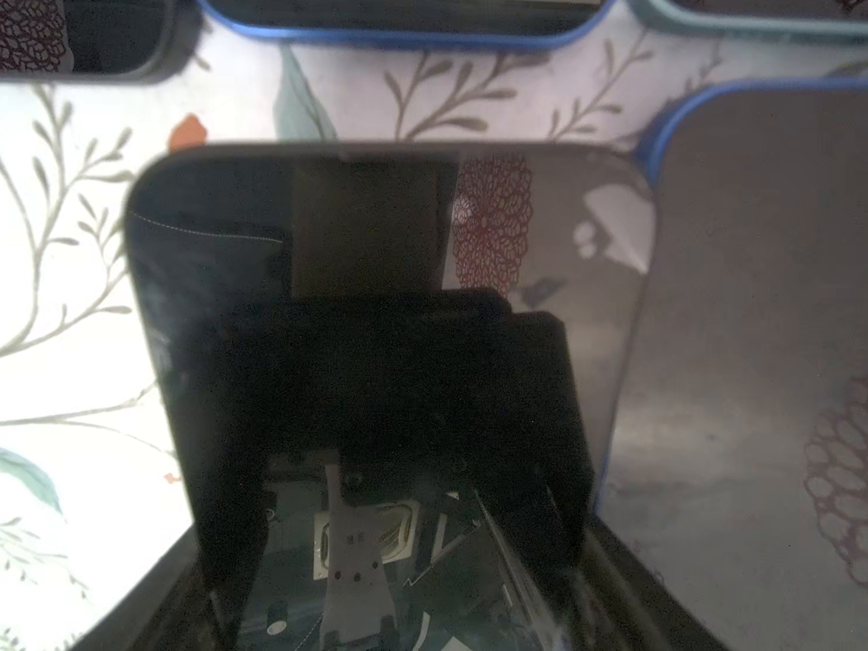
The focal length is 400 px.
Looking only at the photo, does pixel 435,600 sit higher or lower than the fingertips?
lower

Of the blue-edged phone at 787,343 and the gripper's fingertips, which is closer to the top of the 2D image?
the blue-edged phone at 787,343

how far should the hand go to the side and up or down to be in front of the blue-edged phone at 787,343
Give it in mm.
76 to the right and 44 up

